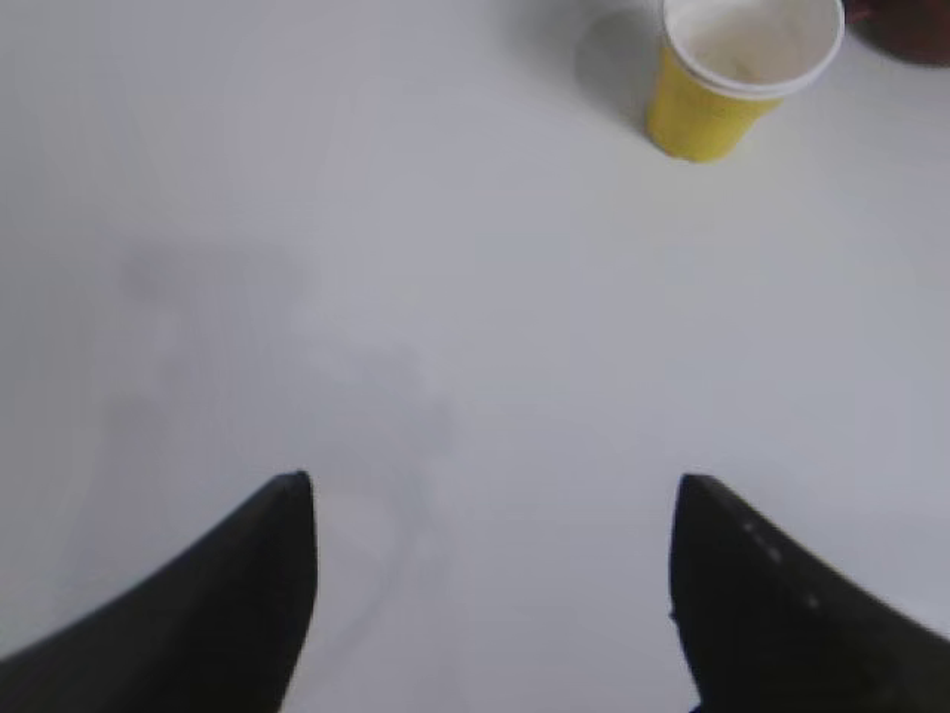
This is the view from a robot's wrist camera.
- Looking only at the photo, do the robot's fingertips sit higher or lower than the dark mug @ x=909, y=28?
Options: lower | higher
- lower
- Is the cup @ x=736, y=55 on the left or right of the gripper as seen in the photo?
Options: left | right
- right
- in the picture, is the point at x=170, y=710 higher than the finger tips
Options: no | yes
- no
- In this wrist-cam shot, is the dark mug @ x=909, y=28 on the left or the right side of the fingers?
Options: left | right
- right
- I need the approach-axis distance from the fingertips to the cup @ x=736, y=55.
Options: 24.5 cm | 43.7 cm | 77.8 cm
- 24.5 cm
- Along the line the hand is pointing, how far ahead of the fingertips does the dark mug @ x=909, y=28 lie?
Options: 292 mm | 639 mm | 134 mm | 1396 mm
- 292 mm
